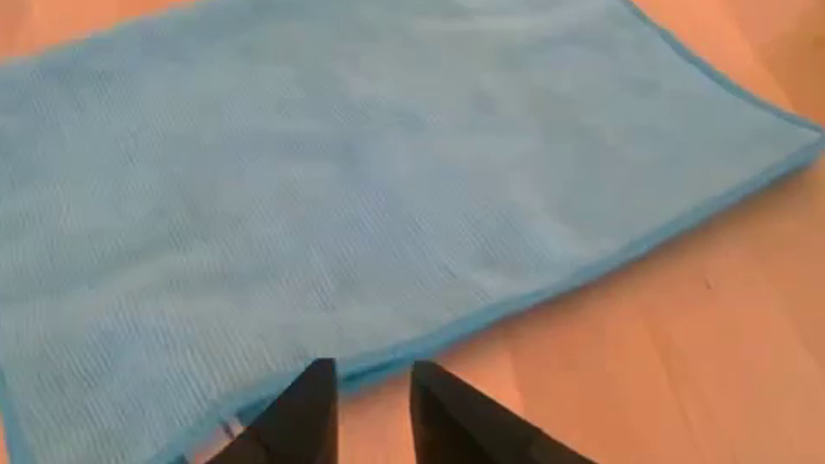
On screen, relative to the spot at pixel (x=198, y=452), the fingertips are higher.
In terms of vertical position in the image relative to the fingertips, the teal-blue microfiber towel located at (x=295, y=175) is further up.
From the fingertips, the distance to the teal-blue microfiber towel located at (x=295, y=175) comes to 4.9 inches.
